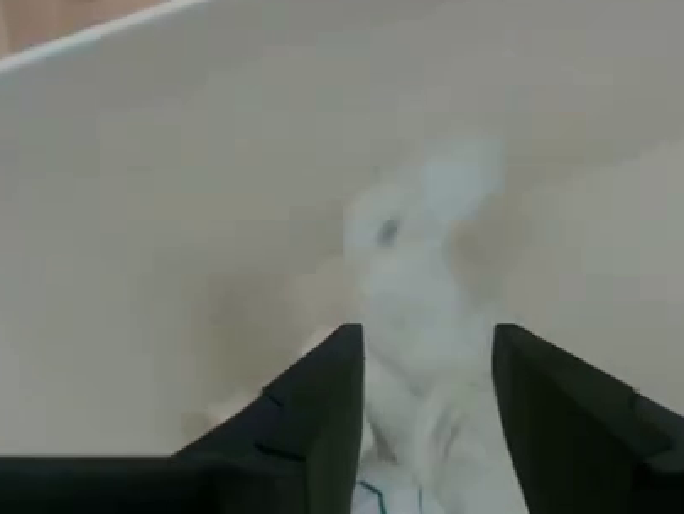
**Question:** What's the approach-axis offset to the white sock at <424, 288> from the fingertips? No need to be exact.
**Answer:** 7in

